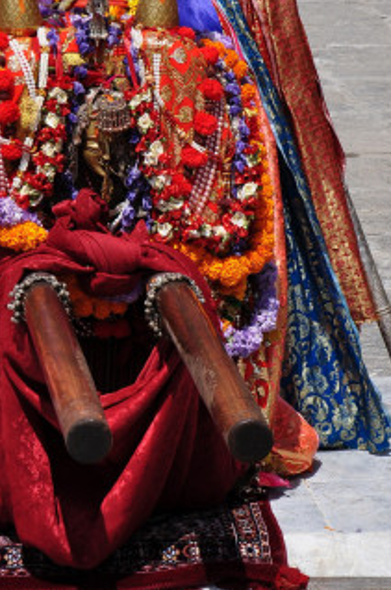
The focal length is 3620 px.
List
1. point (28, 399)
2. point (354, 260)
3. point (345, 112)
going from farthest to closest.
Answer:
1. point (345, 112)
2. point (354, 260)
3. point (28, 399)

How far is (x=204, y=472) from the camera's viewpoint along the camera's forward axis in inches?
366

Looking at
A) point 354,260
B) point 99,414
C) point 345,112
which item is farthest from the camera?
point 345,112

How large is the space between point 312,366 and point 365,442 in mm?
266

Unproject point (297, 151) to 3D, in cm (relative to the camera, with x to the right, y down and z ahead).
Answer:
(29, -41, 1032)

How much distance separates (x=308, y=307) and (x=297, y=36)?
805mm

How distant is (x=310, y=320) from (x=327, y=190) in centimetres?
42

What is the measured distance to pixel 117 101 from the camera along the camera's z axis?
9113 millimetres

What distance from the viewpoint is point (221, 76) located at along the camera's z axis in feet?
31.5

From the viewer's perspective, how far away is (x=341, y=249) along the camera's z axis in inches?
414

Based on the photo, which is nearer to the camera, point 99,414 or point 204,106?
point 99,414

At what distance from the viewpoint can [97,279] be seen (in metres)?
8.74

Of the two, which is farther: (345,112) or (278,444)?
(345,112)

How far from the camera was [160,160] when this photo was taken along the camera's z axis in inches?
365

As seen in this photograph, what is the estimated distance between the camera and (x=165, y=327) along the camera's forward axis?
27.9 feet

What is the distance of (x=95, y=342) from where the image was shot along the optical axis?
370 inches

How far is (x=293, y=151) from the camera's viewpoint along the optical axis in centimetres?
1017

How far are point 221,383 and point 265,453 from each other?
16.3 inches

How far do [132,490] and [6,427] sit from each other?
0.34 m

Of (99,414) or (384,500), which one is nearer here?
(99,414)

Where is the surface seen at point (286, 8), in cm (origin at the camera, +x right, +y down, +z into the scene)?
(26, -82, 1039)

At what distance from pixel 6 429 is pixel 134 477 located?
33cm

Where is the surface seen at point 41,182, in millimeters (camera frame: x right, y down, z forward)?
(-393, -286, 9238)
